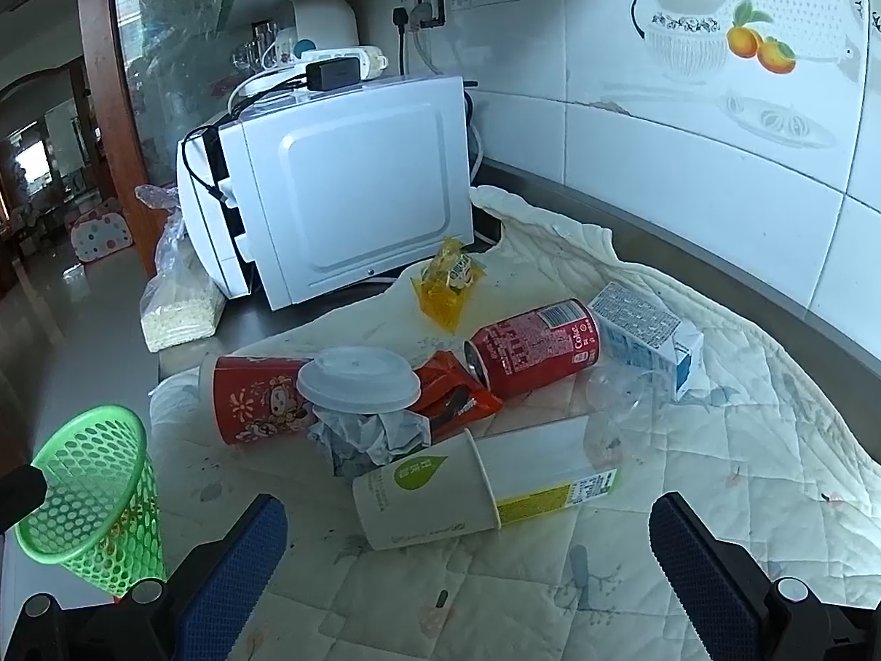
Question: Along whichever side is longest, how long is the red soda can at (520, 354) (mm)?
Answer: 115 millimetres end to end.

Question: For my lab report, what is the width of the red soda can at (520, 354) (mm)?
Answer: The red soda can at (520, 354): about 66 millimetres.

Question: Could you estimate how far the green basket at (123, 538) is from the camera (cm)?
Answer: The depth is 40.4 centimetres.

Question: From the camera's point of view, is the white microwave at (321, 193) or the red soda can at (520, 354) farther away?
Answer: The white microwave is further.

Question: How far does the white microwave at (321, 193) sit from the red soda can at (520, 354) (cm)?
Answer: That's roughly 30.3 centimetres.

